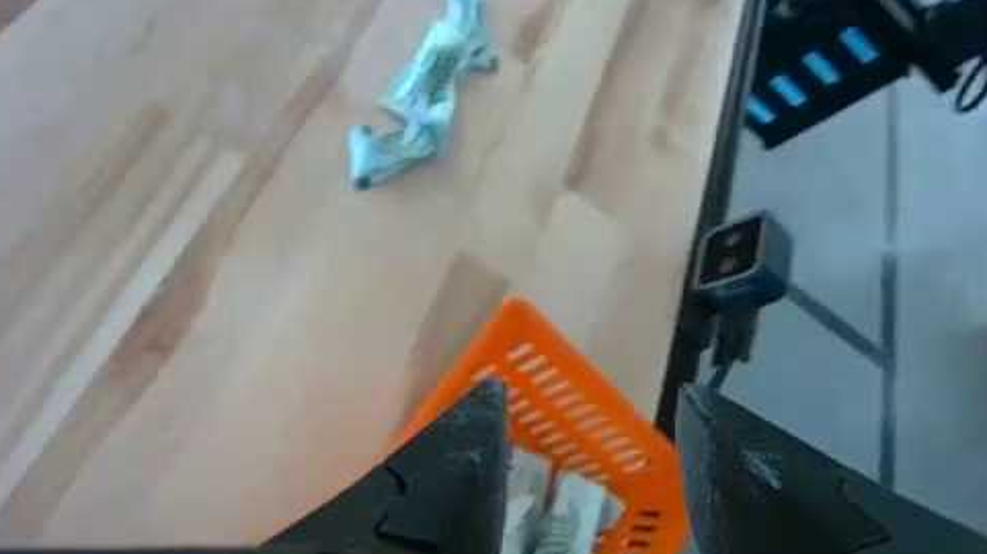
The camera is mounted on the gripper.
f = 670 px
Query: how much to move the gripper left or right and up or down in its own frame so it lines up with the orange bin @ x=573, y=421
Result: 0.3 cm right, 8.3 cm down
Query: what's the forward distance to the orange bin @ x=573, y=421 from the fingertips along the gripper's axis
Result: Roughly 14.4 cm
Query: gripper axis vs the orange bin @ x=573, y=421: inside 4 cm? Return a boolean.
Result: False
